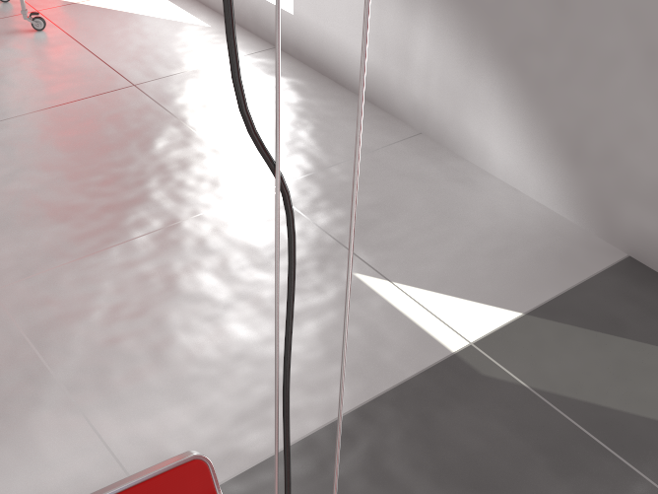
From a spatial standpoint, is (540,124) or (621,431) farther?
(540,124)

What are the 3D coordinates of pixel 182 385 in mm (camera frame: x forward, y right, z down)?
(3454, -580, 547)

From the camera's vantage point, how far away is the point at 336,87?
18.7 feet

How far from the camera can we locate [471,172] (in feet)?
16.0

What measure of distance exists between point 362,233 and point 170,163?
121cm

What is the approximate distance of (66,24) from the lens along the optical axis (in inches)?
250

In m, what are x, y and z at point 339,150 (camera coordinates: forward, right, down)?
(5.02, 0.06, -0.55)

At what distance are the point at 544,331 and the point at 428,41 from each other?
6.30 ft

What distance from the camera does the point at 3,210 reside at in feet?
14.4

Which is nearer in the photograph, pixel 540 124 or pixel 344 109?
pixel 540 124

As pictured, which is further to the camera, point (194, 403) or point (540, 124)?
point (540, 124)

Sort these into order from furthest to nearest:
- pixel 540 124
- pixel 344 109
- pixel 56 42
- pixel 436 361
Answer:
1. pixel 56 42
2. pixel 344 109
3. pixel 540 124
4. pixel 436 361

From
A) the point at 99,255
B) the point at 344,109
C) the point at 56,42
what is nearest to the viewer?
the point at 99,255

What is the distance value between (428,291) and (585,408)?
0.91 meters

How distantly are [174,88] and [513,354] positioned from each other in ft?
9.78

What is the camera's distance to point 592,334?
3.80 metres

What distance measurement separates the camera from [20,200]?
14.7 ft

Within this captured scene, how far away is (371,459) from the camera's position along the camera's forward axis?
10.4 ft

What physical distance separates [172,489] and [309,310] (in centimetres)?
185

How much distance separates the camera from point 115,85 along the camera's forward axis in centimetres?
558

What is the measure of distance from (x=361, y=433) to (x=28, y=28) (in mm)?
4374

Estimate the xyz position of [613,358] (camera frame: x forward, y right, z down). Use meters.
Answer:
(3.68, 1.20, 0.47)

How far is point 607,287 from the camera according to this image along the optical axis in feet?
13.4
